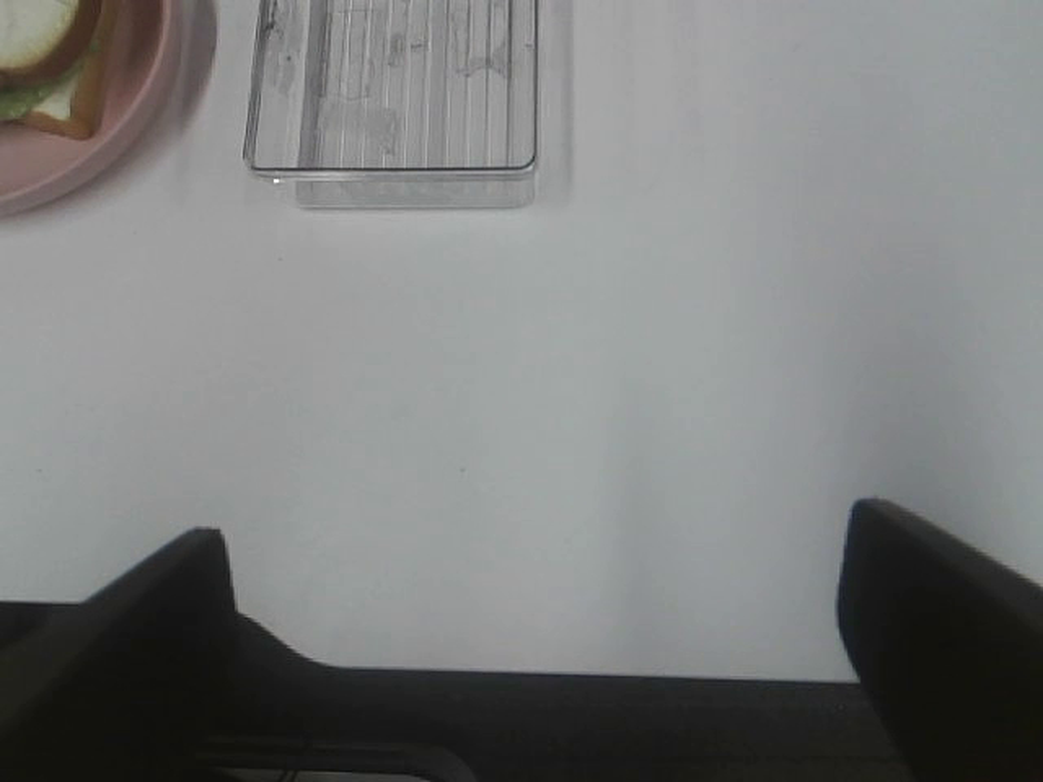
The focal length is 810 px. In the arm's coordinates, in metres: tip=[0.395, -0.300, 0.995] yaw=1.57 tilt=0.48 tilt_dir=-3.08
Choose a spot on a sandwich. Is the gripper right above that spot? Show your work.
Sandwich: pixel (56, 41)
Spot straight below the gripper: (526, 492)
Gap right in the image ≈ -0.228 m
Gap up in the image ≈ 0.215 m
Image right, in the arm's axes = (cos(yaw), sin(yaw)) = (cos(1.57), sin(1.57)) = (0.001, 1.000)
Image up, in the arm's axes = (-sin(yaw), cos(yaw)) = (-1.000, 0.001)
Move = gap right * image right + gap up * image up = -0.228 * (0.001, 1.000) + 0.215 * (-1.000, 0.001) = (-0.215, -0.228) m
New position = tip + move = (0.395, -0.300) + (-0.215, -0.228) = (0.180, -0.528) m
Distance to move = sqrt((-0.215)^2 + (-0.228)^2) = 0.313 m
Lined up (within 0.02 m)? 0.313 >= 0.02, so no
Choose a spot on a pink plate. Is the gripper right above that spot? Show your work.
Pink plate: pixel (44, 166)
Spot straight below the gripper: (526, 492)
Gap right in the image ≈ -0.239 m
Gap up in the image ≈ 0.158 m
Image right, in the arm's axes = (cos(yaw), sin(yaw)) = (cos(1.57), sin(1.57)) = (0.001, 1.000)
Image up, in the arm's axes = (-sin(yaw), cos(yaw)) = (-1.000, 0.001)
Move = gap right * image right + gap up * image up = -0.239 * (0.001, 1.000) + 0.158 * (-1.000, 0.001) = (-0.158, -0.239) m
New position = tip + move = (0.395, -0.300) + (-0.158, -0.239) = (0.237, -0.539) m
Distance to move = sqrt((-0.158)^2 + (-0.239)^2) = 0.287 m
Lined up (within 0.02 m)? 0.287 >= 0.02, so no
